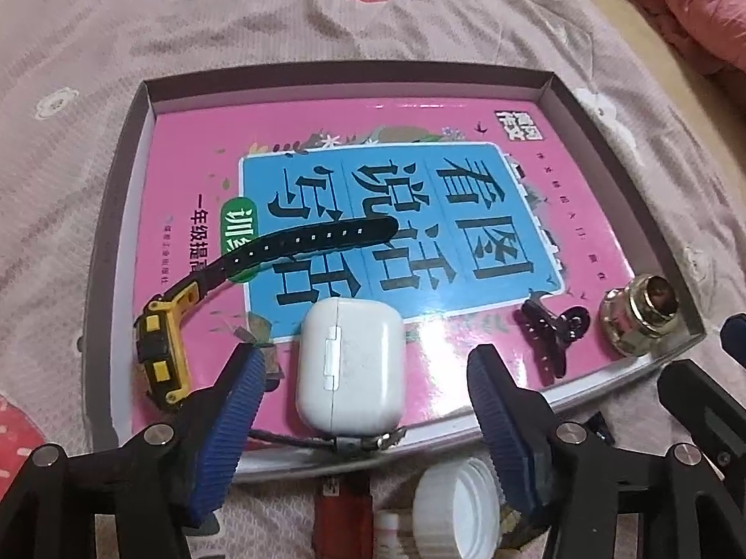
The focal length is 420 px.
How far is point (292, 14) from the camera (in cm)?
31.9
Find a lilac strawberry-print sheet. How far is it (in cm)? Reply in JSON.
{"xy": [308, 6], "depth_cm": 32.5}
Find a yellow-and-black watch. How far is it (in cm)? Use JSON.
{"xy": [160, 356], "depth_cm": 12.9}
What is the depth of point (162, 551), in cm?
4.4
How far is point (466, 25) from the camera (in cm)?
35.9
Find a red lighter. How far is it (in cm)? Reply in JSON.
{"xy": [343, 555], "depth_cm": 13.7}
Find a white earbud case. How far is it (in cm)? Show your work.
Location: (350, 362)
Edge pixels: (298, 365), (404, 370)
Apparent size = sqrt((404 - 298)^2 + (370 - 365)^2) = 106 px
Actual size: about 4.3 cm
Depth = focal length * actual size / apparent size = 420 * 4.3 / 106 = 17.0 cm
